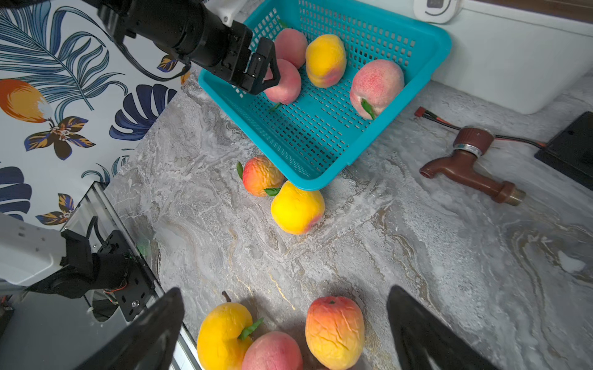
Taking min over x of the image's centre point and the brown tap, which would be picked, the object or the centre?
the centre
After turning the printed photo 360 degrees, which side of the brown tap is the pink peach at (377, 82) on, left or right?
left
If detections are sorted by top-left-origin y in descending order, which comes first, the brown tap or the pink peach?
the brown tap
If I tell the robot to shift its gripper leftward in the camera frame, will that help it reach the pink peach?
no
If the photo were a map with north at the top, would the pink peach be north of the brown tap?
yes
